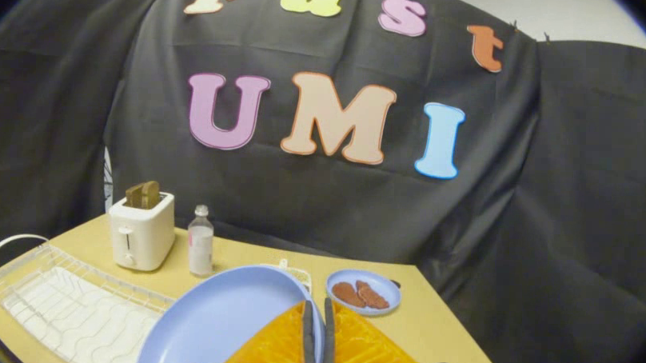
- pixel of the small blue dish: (364, 291)
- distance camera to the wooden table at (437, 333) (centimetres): 44.2
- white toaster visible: Y.
